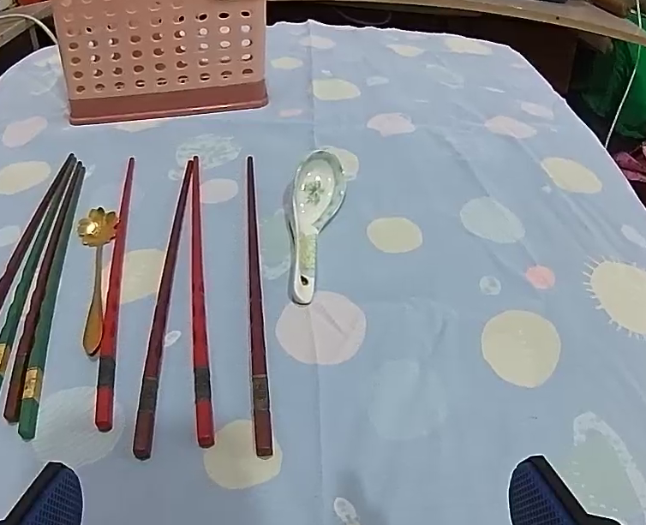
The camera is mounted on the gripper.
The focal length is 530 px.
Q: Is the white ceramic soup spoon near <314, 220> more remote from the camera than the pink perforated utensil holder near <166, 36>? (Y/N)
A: N.
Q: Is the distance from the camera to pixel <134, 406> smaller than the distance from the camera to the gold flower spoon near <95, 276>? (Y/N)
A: Y.
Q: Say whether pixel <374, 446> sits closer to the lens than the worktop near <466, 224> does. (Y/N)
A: Y.
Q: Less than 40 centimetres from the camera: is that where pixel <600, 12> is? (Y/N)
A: N.
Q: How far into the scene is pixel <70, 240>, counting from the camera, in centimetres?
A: About 32.0 centimetres.
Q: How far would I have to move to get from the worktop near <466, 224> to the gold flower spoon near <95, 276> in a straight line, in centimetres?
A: About 23.2 centimetres.
